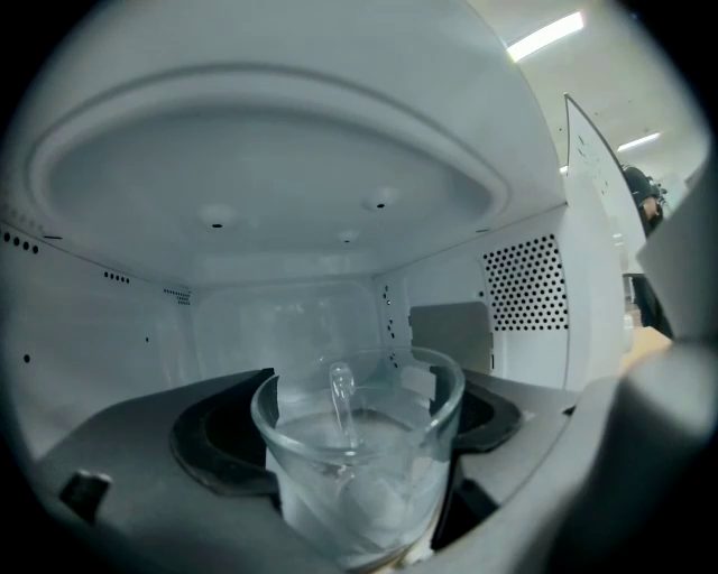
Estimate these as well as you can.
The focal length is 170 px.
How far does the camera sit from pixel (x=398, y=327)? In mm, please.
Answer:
240 millimeters
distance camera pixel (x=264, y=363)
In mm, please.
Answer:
206 millimeters
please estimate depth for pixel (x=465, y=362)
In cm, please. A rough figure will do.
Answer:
14 centimeters
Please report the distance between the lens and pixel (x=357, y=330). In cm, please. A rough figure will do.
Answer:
27 centimeters
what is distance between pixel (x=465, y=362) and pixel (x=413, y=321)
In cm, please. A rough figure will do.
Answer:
8 centimeters
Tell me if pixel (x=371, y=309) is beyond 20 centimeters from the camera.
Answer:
yes
